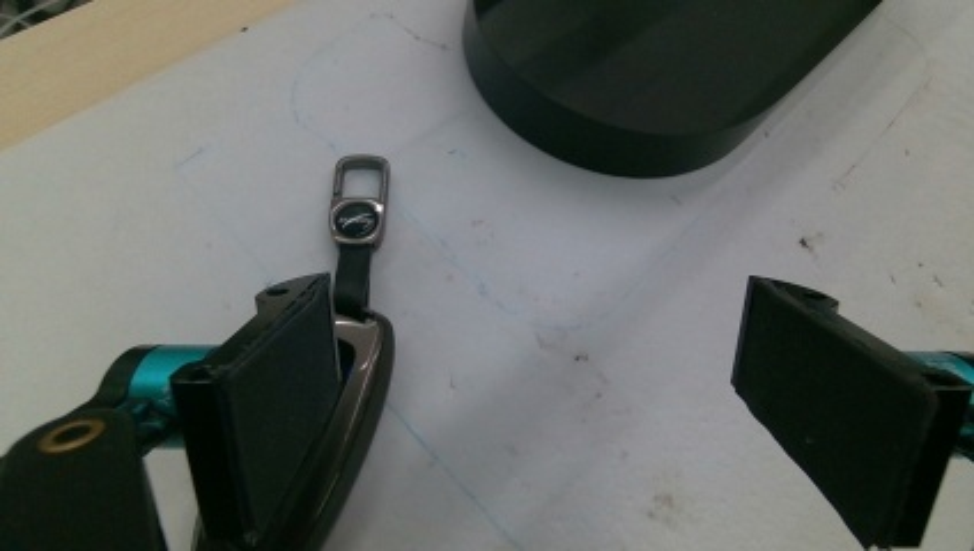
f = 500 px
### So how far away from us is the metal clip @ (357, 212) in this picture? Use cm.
Approximately 19.0 cm.

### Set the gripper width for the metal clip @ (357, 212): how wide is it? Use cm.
Approximately 1.9 cm.

